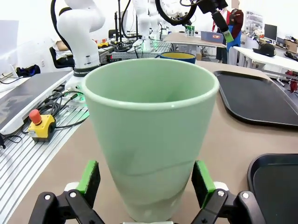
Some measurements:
**the depth at point x=274, y=170? (Unit: metres)**
0.209 m

**dist the tumbler located at x=149, y=135 to point x=12, y=106? (Unit: metres)**
0.809 m

**Which is further off, point x=47, y=11 or the tumbler located at x=149, y=135?**
Point x=47, y=11

